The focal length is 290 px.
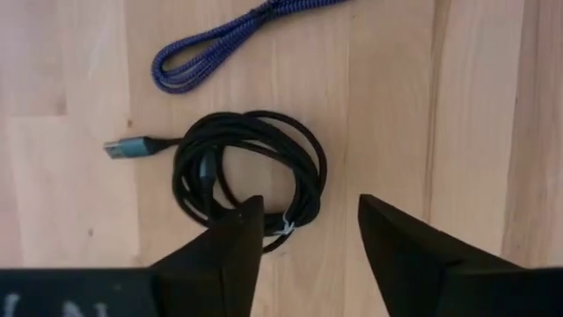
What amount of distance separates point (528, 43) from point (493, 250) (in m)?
0.12

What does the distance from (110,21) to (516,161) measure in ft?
0.84

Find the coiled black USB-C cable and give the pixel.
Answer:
(249, 176)

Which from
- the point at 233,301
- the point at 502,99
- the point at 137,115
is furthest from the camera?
the point at 137,115

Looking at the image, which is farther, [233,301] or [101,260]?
[101,260]

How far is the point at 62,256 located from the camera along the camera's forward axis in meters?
0.19

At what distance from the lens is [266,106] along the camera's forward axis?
0.17 m

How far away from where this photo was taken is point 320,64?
0.17m

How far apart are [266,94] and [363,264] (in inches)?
4.69

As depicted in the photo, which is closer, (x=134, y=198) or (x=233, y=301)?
(x=233, y=301)

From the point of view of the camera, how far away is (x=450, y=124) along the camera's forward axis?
6.38 inches

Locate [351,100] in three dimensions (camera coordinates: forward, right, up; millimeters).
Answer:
(166, 39, 35)

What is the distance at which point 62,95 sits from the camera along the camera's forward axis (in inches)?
7.22

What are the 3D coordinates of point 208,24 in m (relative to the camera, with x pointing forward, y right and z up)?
(0.170, -0.045, 0.082)

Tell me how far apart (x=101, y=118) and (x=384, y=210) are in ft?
0.59

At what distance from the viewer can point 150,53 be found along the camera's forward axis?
0.17 m

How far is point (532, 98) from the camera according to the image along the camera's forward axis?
15.7cm

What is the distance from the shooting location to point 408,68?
0.530 ft
